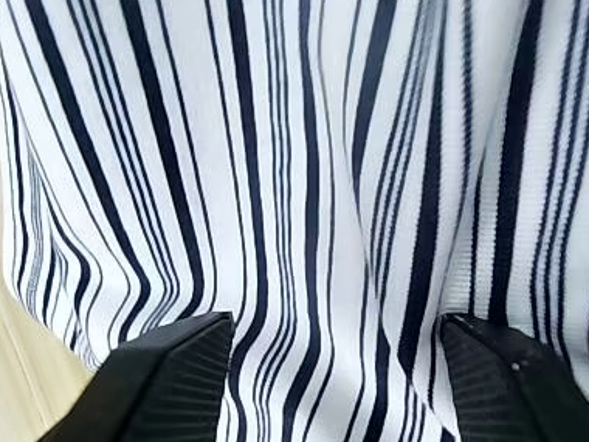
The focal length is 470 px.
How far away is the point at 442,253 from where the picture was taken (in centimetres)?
8.7

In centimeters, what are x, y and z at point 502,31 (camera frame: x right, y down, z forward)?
(3.1, -2.8, 7.2)

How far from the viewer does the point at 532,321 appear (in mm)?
81

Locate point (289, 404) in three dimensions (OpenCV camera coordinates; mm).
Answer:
(-2, 51, 125)

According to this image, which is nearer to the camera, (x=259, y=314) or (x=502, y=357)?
(x=502, y=357)

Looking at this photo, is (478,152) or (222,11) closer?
(478,152)

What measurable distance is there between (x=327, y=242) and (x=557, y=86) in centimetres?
5.4

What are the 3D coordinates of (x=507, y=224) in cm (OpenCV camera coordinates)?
(3.7, 0.0, 8.0)

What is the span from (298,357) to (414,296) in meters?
0.041

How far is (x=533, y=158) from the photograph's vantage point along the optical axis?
75 millimetres

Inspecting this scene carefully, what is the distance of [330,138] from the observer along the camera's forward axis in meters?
0.097

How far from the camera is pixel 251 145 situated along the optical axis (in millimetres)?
115

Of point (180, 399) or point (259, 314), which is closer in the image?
point (180, 399)

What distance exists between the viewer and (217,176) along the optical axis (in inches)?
4.72

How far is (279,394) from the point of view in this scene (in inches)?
4.93

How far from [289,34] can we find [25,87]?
8.1 cm

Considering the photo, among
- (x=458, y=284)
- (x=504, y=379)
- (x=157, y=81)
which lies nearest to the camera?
(x=504, y=379)

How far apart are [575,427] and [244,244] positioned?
0.087m

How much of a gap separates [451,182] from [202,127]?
0.203 feet

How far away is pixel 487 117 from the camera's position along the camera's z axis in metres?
0.077

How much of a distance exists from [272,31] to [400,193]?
0.133 ft

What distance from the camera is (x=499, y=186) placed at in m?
0.079

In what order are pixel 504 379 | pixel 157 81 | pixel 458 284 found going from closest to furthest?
1. pixel 504 379
2. pixel 458 284
3. pixel 157 81
